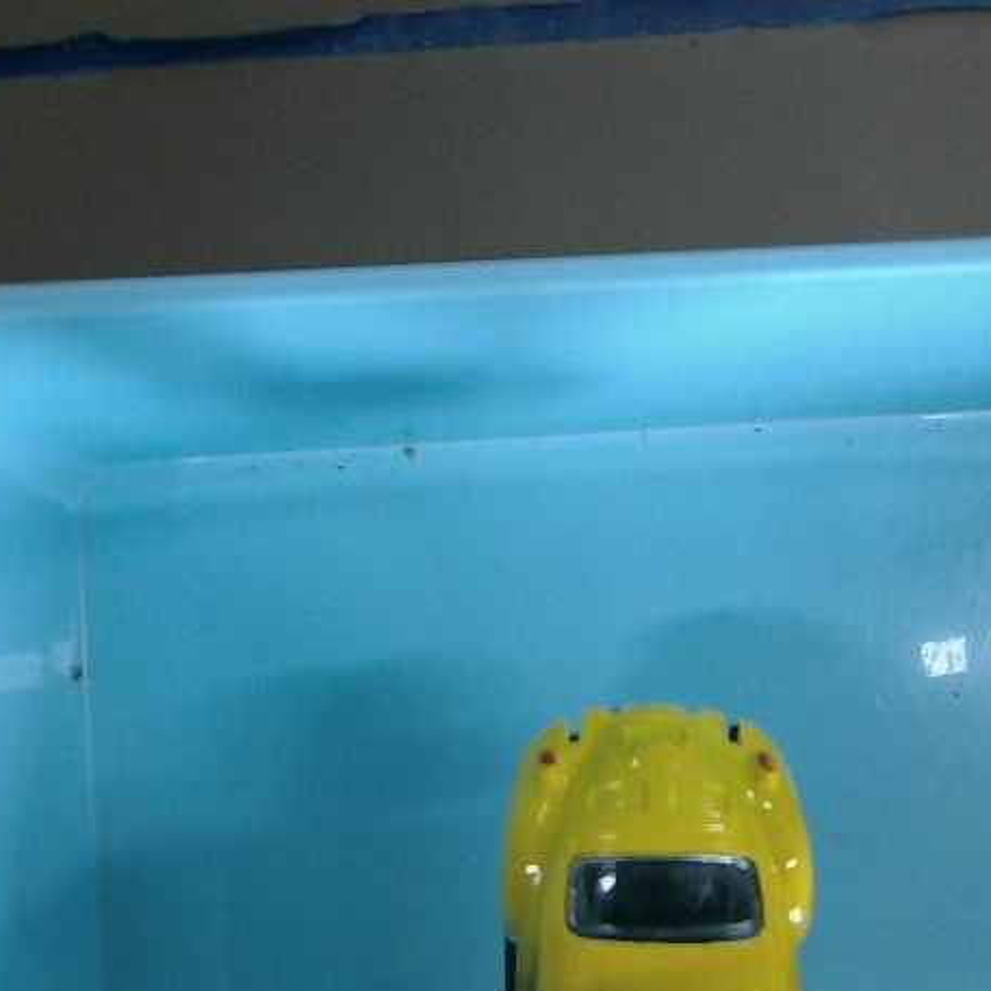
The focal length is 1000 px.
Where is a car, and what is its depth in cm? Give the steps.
Position in the image: (658, 872)
Endpoints: (504, 872), (812, 872)
Size in the image = 812 − 504 = 308 px
Real size ≈ 4.5 cm
Distance = focal length × real size ÷ size in the image = 1000 × 4.5 ÷ 308 = 14.6 cm
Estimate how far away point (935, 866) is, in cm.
23.4
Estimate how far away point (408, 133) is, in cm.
23.7
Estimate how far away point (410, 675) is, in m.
0.228
